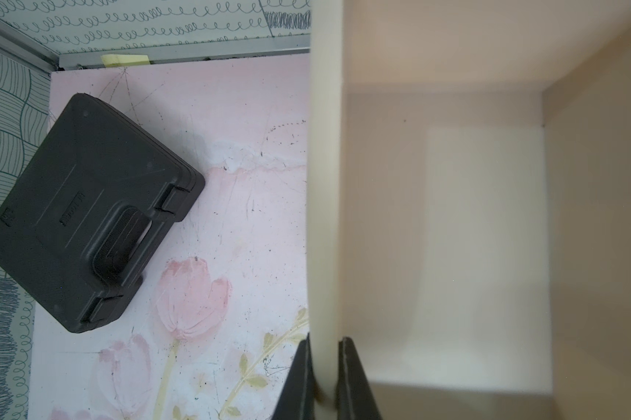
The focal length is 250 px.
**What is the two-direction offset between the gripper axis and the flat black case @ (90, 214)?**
Left 28.5 centimeters; down 4.7 centimeters

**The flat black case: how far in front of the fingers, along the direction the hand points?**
About 20.7 centimeters

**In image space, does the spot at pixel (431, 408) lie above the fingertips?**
No

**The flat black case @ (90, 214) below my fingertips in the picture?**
No

